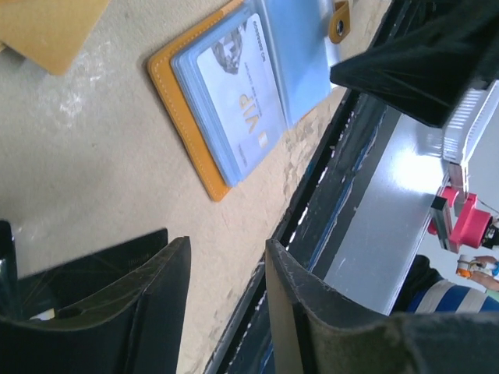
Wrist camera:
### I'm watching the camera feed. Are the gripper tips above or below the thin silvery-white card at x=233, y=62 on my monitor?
below

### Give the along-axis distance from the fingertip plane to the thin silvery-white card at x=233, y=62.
9.9 cm

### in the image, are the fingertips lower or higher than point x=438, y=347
higher

